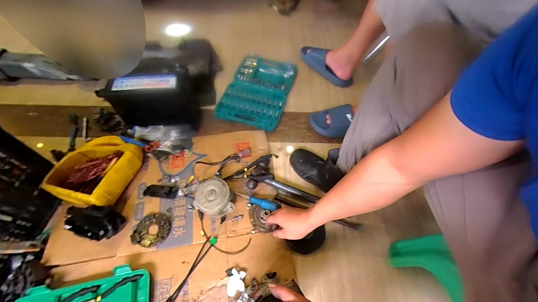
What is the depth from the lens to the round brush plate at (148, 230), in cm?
62.8
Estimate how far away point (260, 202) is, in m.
0.67
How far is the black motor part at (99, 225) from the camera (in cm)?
59.5
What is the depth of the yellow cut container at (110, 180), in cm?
66.5
